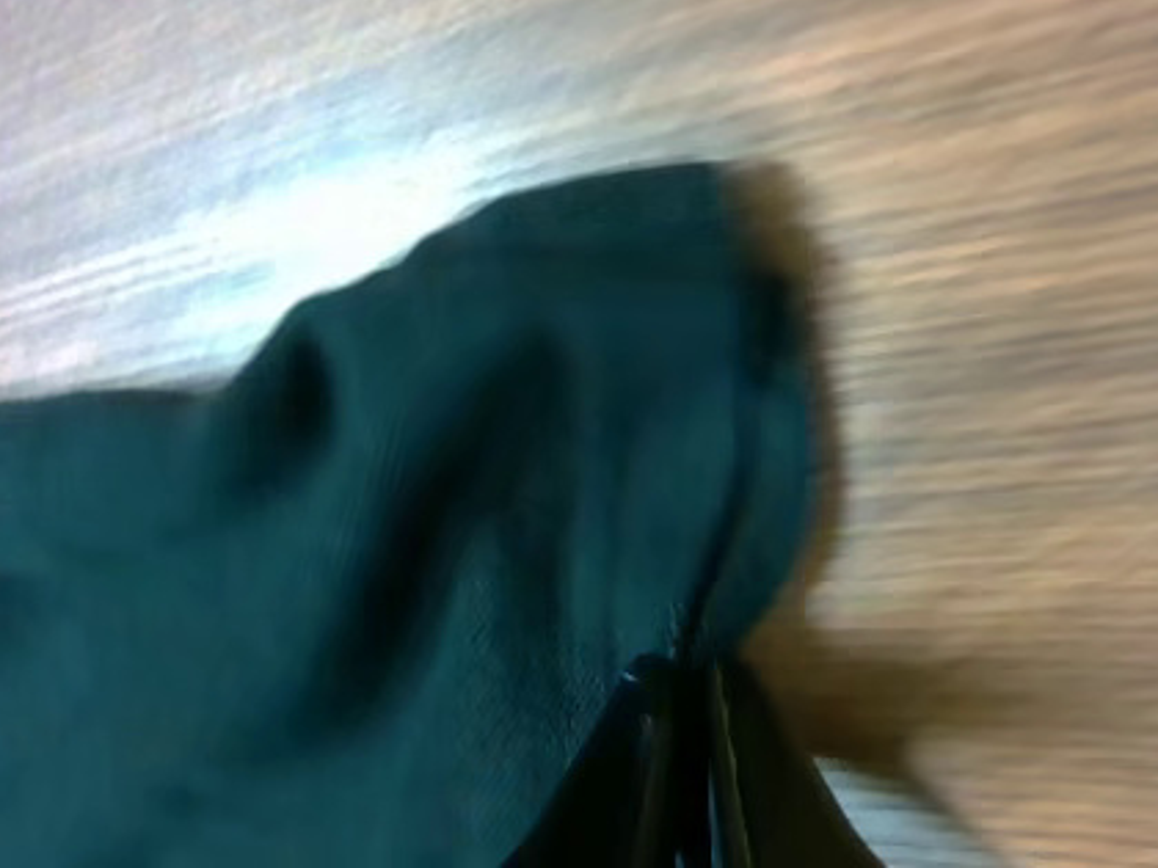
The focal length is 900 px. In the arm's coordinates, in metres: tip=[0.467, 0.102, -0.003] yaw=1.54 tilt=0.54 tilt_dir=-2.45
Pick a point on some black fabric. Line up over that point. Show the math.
Black fabric: pixel (249, 618)
Going straight down, the gripper lands at: (730, 674)
Error right in the picture ~ -0.073 m
Error up in the picture ~ -0.002 m
Picture right, in the arm's axes = (cos(yaw), sin(yaw)) = (cos(1.54), sin(1.54)) = (0.031, 1.000)
Picture up, in the arm's axes = (-sin(yaw), cos(yaw)) = (-1.000, 0.031)
Move = error right * picture right + error up * picture up = -0.073 * (0.031, 1.000) + (-0.002) * (-1.000, 0.031) = (0.000, -0.073) m
Target = tip + move = (0.467, 0.102) + (0.000, -0.073) = (0.467, 0.029) m
Distance to move = sqrt(0.000**2 + (-0.073)**2) = 0.073 m
Lined up to begin with (within 0.02 m)? 0.073 >= 0.02, so no
